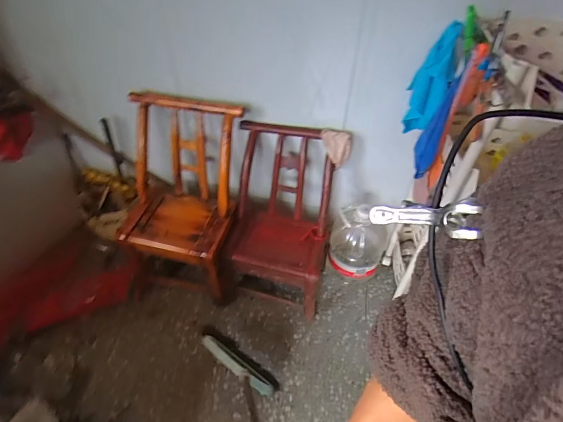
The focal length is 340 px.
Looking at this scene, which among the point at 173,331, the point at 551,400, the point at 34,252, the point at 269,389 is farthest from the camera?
the point at 34,252

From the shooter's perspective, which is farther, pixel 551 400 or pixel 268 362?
pixel 268 362

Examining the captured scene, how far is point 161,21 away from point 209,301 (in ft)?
3.60

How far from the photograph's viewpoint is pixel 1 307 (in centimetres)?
141.8

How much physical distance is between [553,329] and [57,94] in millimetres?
1642

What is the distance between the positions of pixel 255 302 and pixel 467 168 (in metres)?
0.95

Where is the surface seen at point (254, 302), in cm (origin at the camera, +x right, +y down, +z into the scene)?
(-11.2, 38.3, 144.5)

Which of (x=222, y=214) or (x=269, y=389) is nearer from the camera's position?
(x=269, y=389)

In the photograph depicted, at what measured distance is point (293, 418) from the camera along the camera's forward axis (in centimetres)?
118.7

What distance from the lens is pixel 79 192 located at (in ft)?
5.21

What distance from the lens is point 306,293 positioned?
1.34 metres

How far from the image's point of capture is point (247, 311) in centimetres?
143.8

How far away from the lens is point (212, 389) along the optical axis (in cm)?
123.7

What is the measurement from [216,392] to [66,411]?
498 millimetres

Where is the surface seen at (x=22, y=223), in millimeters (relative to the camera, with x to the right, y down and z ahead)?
(-1091, 51, 1447)

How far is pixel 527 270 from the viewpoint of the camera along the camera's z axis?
0.544ft

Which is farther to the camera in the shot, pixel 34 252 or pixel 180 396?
pixel 34 252

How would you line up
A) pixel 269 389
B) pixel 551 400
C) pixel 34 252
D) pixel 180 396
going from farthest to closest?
pixel 34 252 → pixel 180 396 → pixel 269 389 → pixel 551 400

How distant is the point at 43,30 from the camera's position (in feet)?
3.90

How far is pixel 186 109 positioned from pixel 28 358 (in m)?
1.13

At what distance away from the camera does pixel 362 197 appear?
1.43 metres

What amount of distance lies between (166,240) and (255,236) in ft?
1.06

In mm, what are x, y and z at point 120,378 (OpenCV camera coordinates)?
(-587, 611, 1254)
